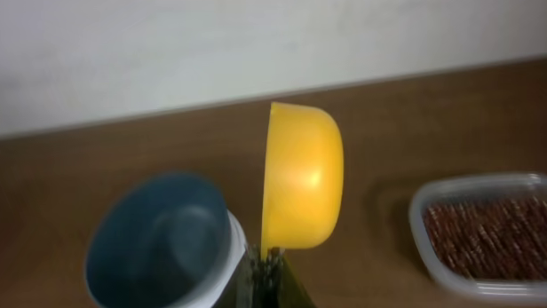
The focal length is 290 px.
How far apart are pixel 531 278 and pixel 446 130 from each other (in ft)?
0.80

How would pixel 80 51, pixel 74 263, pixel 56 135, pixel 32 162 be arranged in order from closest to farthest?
pixel 74 263 < pixel 80 51 < pixel 32 162 < pixel 56 135

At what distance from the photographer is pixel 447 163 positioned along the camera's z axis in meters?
0.42

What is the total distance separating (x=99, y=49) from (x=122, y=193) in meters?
0.27

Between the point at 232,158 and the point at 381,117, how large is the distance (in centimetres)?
26.8

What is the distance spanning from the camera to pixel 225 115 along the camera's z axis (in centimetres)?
58.0

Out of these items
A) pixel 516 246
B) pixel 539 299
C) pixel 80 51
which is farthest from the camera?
pixel 80 51

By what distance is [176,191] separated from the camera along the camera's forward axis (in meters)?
0.38

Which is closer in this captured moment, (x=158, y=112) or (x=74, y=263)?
(x=74, y=263)

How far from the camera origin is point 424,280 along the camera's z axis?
330 mm

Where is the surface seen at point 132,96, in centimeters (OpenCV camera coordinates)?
(-29.6, -12.1, 59.9)

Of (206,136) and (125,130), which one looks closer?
(206,136)

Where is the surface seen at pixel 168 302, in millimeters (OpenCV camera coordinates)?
(-122, 172, 329)

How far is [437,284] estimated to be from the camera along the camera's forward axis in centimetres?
32.5

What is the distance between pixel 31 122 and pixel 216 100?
1.473 feet

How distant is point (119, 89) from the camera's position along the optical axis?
1.921 ft

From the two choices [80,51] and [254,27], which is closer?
[254,27]

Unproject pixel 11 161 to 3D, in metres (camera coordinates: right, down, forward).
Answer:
(-0.581, 0.018, 0.622)

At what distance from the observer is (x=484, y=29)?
0.49 m

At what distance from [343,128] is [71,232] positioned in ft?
1.60

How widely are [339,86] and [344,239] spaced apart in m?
0.31

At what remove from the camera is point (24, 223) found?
0.50m

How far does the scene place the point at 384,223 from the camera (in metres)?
0.38
